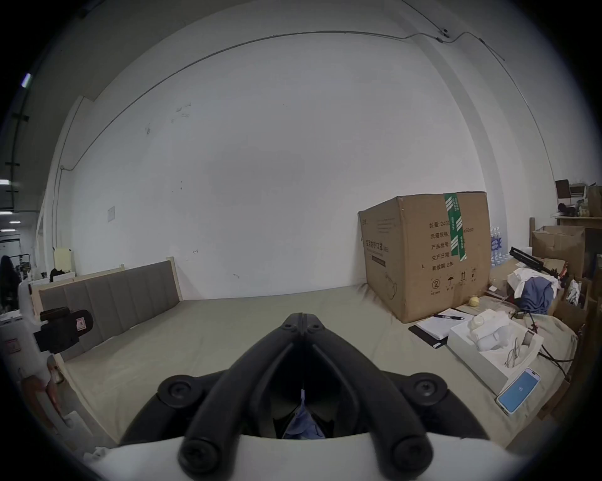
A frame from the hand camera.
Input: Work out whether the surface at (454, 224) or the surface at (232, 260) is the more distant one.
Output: surface at (232, 260)
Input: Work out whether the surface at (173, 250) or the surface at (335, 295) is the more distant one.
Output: surface at (173, 250)
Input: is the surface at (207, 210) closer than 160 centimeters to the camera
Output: Yes.
